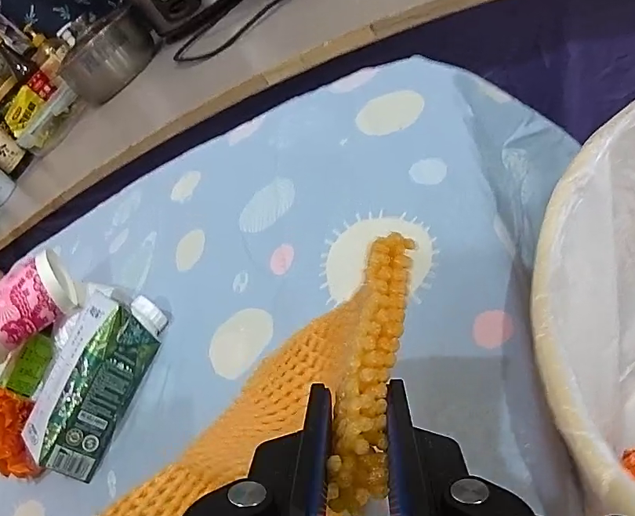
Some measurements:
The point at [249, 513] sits 0.071 meters from the camera.
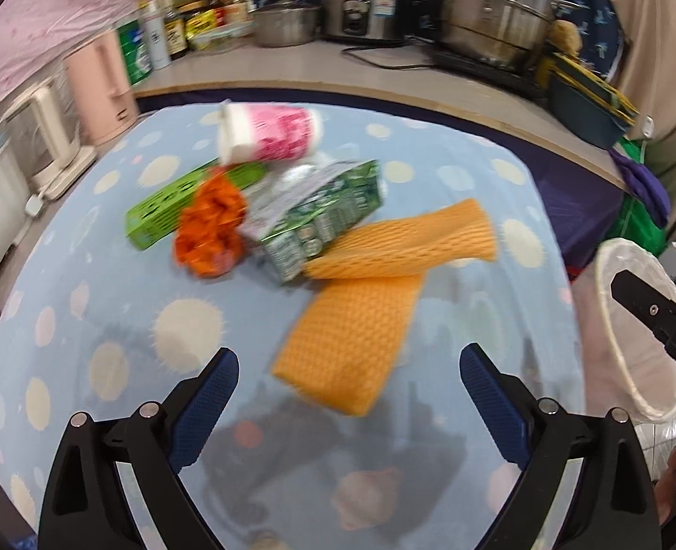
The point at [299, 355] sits 0.174 meters from the camera.
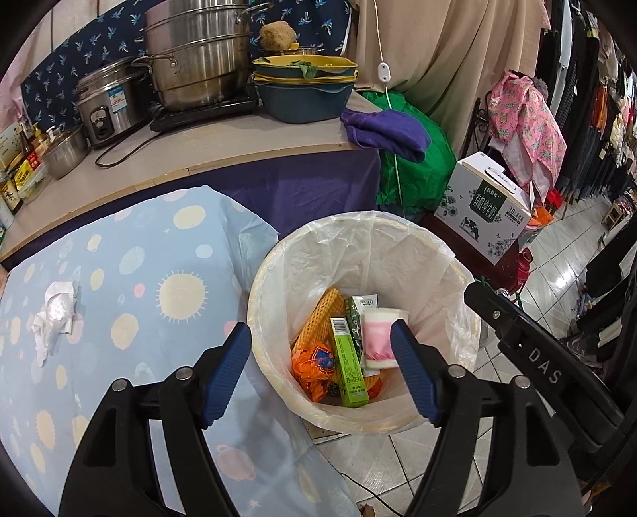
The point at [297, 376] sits 0.337 meters from the camera.
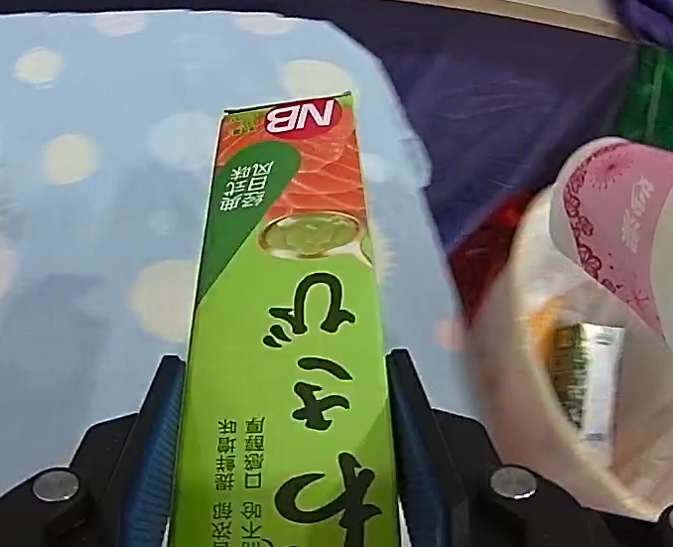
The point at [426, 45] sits 0.614 meters from the camera.
